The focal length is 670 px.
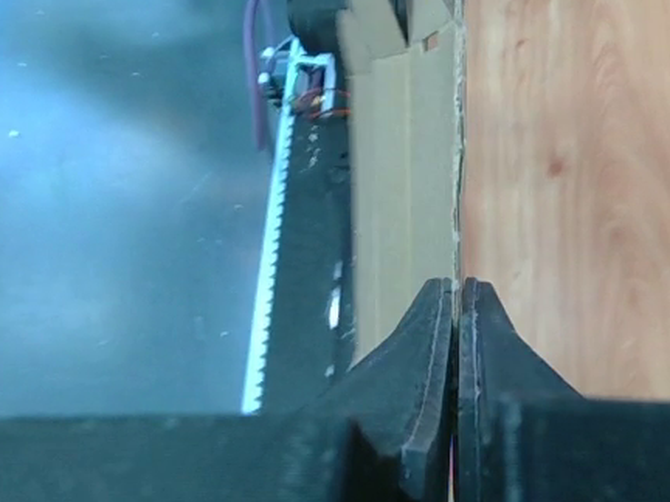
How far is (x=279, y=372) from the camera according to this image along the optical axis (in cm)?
54.2

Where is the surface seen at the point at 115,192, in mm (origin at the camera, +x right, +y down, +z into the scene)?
(-191, -53, 635)

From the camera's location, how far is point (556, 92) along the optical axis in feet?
1.849

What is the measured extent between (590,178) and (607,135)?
0.147ft

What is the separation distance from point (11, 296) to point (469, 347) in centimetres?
60.3

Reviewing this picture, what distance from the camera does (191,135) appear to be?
63.6 centimetres

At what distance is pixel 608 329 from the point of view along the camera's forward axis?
490mm

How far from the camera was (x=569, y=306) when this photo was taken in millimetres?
503

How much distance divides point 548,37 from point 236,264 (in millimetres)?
345

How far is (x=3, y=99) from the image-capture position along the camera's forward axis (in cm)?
70.3

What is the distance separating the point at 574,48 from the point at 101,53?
0.460 m

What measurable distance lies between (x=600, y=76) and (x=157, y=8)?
444mm

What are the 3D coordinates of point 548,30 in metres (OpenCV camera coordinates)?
(0.197, -0.206, 0.585)

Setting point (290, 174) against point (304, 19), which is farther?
point (290, 174)

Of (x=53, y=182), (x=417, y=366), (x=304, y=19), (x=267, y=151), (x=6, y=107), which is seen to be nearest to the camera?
(x=417, y=366)

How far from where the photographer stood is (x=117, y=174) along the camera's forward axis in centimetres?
64.1

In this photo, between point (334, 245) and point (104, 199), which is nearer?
point (334, 245)

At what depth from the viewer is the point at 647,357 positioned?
1.562 feet

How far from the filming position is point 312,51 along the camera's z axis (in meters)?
0.496

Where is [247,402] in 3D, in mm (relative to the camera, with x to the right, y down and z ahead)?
(-64, 116, 542)

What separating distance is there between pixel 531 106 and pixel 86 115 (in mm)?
418

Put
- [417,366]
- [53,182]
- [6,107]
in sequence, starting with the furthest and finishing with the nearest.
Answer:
1. [6,107]
2. [53,182]
3. [417,366]

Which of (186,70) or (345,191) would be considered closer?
(345,191)
